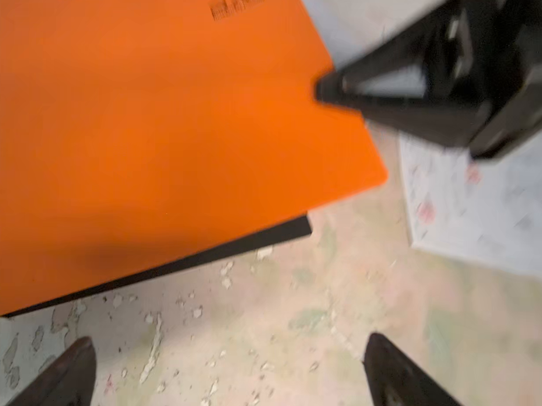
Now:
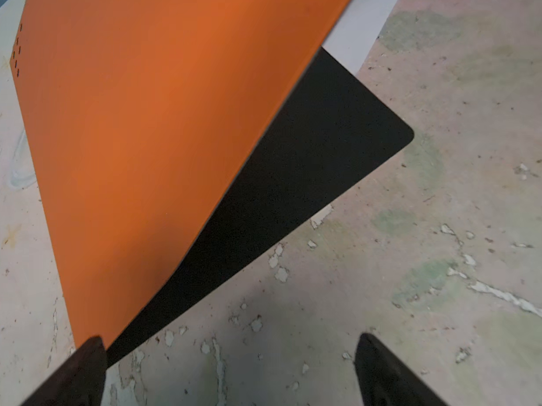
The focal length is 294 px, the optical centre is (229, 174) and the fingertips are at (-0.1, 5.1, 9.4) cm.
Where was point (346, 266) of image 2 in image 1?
[269, 292]
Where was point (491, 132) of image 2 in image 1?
[363, 247]
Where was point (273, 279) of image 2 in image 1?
[219, 284]
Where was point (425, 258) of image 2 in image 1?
[313, 304]
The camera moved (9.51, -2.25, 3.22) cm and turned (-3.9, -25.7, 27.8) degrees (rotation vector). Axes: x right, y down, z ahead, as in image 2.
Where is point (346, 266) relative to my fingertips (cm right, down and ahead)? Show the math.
Match in image 1: (269, 292)
Lens distortion: small
With the camera's turn undone = (269, 292) rotated by (3.9, 25.7, -27.8) degrees = (476, 219)
Disparity in x = 476 - 346 = 130 px
Pixels from centre = 476 - 229 = 247 px
Depth = (focal length * move right - pixels from centre * move ahead) / disparity = (294 * 9.51 - 247 * 3.22) / 130 = (2795.94 - 795.34) / 130 = 2000.6 / 130 = 15.4 cm
Right of the camera ≈ 6.2 cm
Down from the camera ≈ 4.5 cm
Offset = (right, down, depth) - fingertips = (6.2, 4.5, 15.4) - (-0.1, 5.1, 9.4) = (6.3, -0.6, 6.0) cm
Is that point where the fingertips would close? no
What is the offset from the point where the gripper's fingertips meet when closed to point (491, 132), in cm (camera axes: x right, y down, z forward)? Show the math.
Match in image 1: (363, 247)
Lens distortion: small
With the camera's turn undone = (363, 247) rotated by (3.9, 25.7, -27.8) degrees = (600, 112)
Disparity in x = 600 - 491 = 109 px
Pixels from centre = 600 - 229 = 371 px
Depth = (focal length * move right - pixels from centre * move ahead) / disparity = (294 * 9.51 - 371 * 3.22) / 109 = (2795.94 - 1194.62) / 109 = 1601.32 / 109 = 14.7 cm
Right of the camera ≈ 13.2 cm
Down from the camera ≈ -2.0 cm
Offset = (right, down, depth) - fingertips = (13.2, -2.0, 14.7) - (-0.1, 5.1, 9.4) = (13.3, -7.1, 5.3) cm
Is that point where the fingertips would close? no
